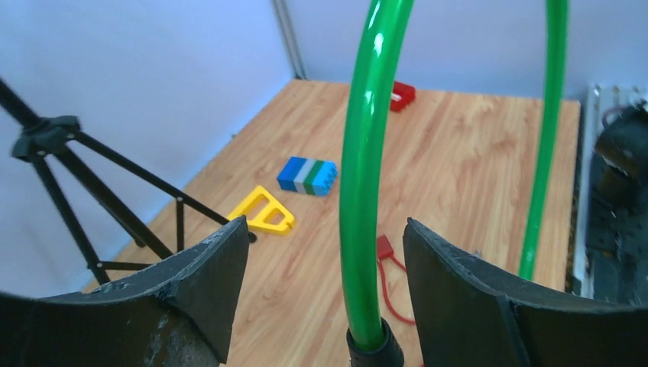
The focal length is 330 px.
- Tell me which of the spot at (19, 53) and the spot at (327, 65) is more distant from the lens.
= spot at (327, 65)
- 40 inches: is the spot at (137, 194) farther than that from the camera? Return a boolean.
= false
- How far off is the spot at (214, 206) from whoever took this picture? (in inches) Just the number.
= 26.0
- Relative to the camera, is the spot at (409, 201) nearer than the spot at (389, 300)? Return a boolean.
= false
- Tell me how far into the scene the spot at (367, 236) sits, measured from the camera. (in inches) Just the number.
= 3.9
